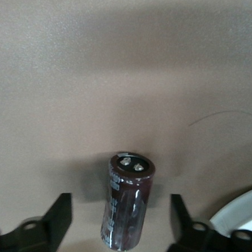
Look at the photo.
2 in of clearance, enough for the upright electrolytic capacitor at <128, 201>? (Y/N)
Y
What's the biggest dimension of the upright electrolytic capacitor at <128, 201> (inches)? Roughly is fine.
3
